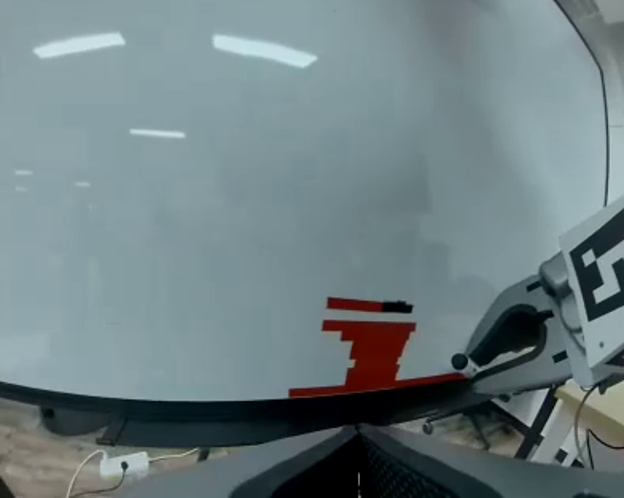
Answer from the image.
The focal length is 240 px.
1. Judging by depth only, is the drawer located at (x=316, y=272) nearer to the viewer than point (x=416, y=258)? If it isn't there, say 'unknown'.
unknown
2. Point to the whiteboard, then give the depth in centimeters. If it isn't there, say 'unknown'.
(x=231, y=139), 17.6 centimetres
